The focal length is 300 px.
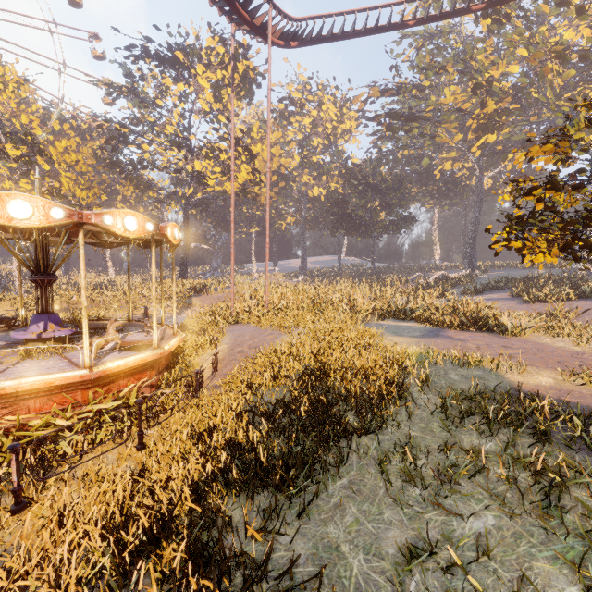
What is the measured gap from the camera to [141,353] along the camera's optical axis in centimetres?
804

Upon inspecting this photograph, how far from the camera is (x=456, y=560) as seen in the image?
9.81 ft

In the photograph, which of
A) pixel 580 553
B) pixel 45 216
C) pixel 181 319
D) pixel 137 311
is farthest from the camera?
pixel 137 311

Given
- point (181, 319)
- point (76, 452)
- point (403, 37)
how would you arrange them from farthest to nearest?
1. point (403, 37)
2. point (181, 319)
3. point (76, 452)

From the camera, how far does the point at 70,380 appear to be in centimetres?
651

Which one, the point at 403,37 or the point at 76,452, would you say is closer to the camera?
the point at 76,452

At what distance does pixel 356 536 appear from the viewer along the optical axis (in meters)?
3.69

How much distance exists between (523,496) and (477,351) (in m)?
7.07

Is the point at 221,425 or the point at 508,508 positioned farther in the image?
the point at 221,425

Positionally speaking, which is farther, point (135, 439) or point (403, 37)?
point (403, 37)

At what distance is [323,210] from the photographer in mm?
60281

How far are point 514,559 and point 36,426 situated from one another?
26.6 feet

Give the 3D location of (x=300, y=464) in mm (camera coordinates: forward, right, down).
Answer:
(4676, 66, 2667)

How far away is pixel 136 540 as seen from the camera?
3438 millimetres

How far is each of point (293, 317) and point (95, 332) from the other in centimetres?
827

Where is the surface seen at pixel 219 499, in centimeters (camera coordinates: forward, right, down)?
(430, -111, 295)

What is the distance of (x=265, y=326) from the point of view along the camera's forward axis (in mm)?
13688

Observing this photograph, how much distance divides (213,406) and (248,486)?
9.80 ft

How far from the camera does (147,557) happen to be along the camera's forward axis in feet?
11.4

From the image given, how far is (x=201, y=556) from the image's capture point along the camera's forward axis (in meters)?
3.15

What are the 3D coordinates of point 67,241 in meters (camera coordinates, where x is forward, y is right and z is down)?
(11.31, -8.71, -2.07)

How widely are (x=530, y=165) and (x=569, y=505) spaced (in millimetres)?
53506

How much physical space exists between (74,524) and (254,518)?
3.20 meters
